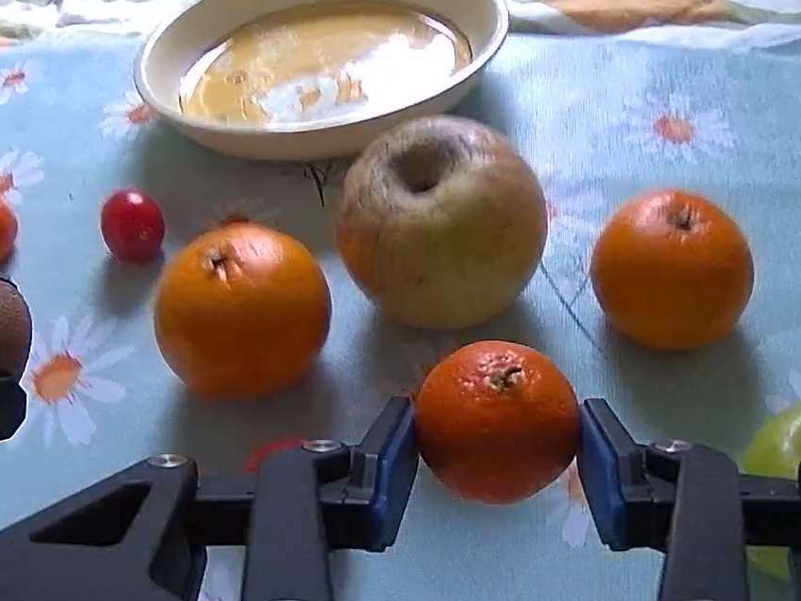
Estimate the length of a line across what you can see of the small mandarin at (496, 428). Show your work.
True size ≈ 3.2 cm
Edges: (496, 340), (496, 503)
Apparent size = 503 - 340 = 163 px
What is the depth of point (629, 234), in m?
0.236
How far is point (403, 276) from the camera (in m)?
0.220
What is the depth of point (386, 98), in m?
0.349
